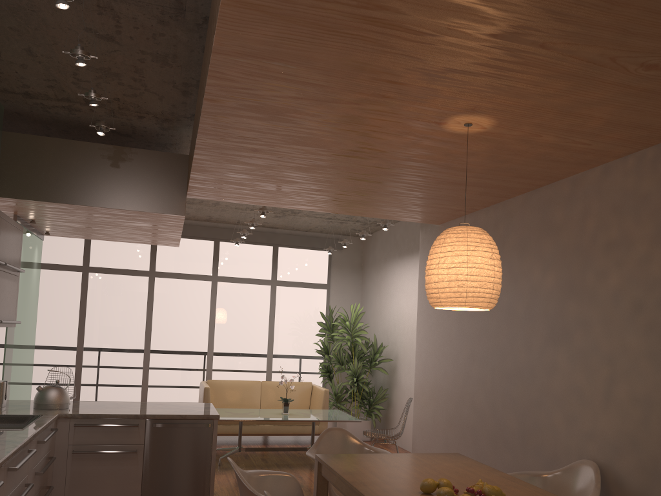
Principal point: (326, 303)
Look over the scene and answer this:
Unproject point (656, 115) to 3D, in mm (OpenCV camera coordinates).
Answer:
(1701, -966, 2937)

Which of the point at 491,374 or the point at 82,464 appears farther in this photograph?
the point at 491,374

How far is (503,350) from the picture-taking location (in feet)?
15.5

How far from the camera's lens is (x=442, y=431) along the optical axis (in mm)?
5645

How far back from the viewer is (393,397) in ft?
28.5

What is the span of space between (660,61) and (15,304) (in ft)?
13.8

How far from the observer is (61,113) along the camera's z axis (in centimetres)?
498

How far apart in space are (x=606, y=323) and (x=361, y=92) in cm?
216

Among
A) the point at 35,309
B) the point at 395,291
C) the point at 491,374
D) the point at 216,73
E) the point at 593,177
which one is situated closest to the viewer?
the point at 216,73

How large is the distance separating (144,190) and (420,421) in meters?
3.65

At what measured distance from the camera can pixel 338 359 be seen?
345 inches

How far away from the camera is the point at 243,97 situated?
9.70ft

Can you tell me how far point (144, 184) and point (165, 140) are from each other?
628 mm

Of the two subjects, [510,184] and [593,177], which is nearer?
[593,177]

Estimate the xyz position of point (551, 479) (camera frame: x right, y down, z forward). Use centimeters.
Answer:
(151, 118, 383)

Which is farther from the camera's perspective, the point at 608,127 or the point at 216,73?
the point at 608,127

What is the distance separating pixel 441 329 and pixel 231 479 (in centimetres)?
273

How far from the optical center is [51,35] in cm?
362

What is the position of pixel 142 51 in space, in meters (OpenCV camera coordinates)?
(-1.22, -1.67, 3.78)

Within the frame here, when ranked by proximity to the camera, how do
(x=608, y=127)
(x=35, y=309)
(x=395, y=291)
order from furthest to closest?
(x=395, y=291) > (x=35, y=309) > (x=608, y=127)

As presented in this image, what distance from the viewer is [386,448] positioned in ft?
26.8

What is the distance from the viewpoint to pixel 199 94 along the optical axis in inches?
141

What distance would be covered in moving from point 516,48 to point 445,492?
199 centimetres
